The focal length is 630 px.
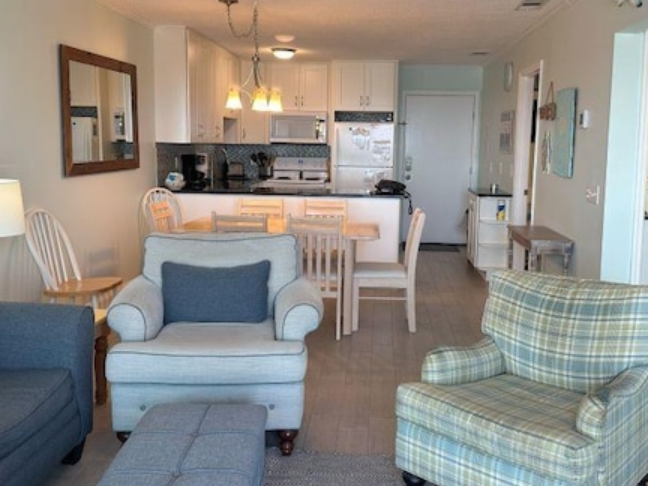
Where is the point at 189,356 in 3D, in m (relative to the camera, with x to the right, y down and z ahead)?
(-0.56, 0.47, 2.66)

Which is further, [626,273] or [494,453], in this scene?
[626,273]

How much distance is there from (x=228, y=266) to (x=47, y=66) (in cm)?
195

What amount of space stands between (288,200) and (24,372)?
320 cm

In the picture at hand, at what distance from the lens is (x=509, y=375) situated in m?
2.52

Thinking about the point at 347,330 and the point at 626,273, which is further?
the point at 347,330

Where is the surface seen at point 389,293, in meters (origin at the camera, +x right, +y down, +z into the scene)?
(0.60, 0.46, 5.79)

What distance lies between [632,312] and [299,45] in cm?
529

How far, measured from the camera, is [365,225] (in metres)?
4.76

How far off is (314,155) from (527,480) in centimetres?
664

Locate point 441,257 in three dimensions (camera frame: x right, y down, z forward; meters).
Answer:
(1.43, 0.17, 7.56)

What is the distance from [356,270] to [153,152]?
8.70ft

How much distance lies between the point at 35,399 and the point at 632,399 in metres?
2.08

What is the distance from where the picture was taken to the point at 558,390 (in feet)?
7.73

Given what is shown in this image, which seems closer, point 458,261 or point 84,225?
point 84,225

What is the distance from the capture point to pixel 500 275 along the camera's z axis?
264 cm

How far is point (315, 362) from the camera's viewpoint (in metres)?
3.93

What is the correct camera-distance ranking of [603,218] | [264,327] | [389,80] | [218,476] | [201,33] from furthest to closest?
[389,80] > [201,33] > [603,218] > [264,327] > [218,476]

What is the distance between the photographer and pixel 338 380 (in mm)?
3628

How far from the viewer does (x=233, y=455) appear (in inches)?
74.6

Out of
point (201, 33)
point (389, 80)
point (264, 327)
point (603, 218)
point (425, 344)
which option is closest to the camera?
point (264, 327)

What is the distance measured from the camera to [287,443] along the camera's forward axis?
2748 mm

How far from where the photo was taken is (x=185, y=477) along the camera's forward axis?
176 cm
